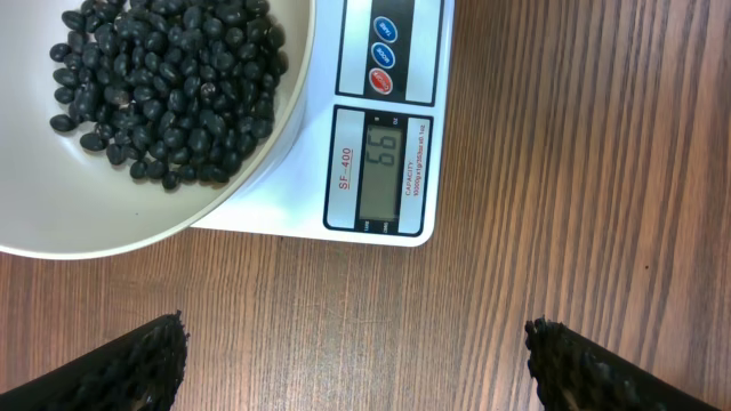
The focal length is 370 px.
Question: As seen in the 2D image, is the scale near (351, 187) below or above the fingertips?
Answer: above

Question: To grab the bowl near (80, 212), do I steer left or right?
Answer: left

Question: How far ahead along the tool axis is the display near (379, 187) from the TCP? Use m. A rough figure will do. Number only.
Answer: 0.12

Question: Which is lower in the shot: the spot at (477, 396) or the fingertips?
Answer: the spot at (477, 396)

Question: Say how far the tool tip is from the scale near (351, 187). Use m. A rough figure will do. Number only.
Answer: 0.12

